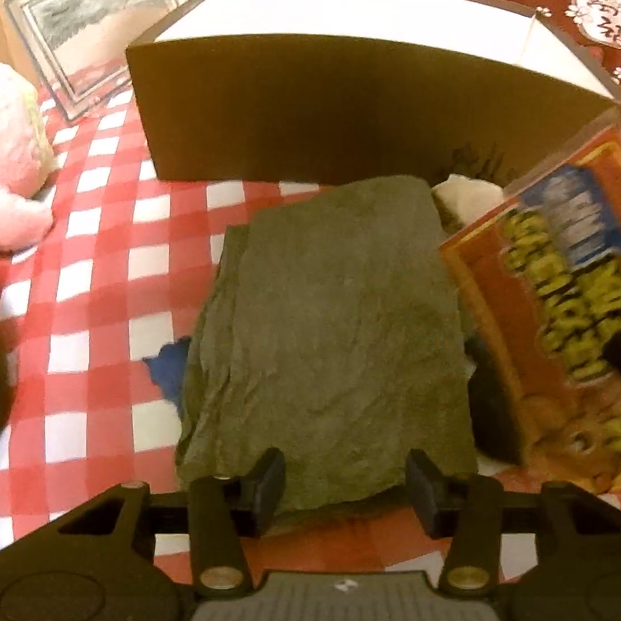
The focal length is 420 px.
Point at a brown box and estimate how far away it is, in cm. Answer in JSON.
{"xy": [316, 89], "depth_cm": 22.3}
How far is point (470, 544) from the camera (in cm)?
7.1
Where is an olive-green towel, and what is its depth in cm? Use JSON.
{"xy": [325, 351], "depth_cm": 19.5}
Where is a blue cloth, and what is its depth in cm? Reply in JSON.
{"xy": [165, 367], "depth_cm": 21.8}
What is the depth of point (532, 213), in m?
0.143
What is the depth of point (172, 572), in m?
0.166
